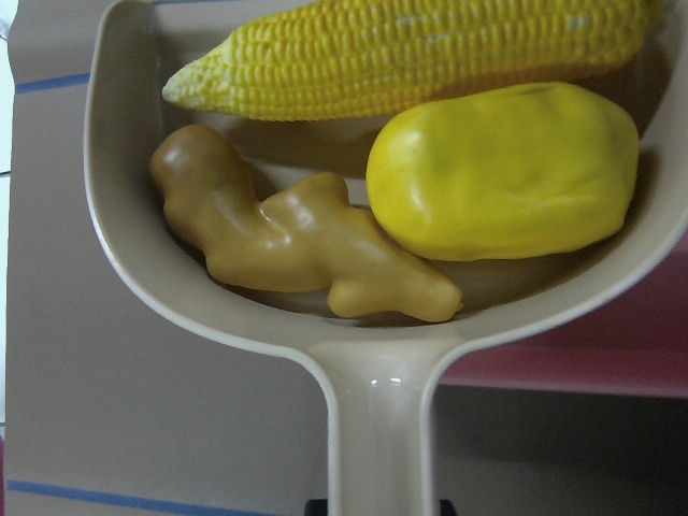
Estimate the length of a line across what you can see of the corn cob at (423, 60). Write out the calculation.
True span: about 14.9 cm
Edge pixels: (196, 60), (629, 60)
Span in pixels = 629 - 196 = 433 px
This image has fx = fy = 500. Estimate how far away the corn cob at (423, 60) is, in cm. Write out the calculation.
Distance = focal length * true span / span in pixels = 500 * 14.9 / 433 = 17.2 cm
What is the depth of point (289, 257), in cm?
17.8
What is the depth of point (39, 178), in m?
0.490
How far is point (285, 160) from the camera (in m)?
0.215
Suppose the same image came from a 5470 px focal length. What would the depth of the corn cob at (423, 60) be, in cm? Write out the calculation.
Distance = focal length * true span / span in pixels = 5470 * 14.9 / 433 = 188.2 cm
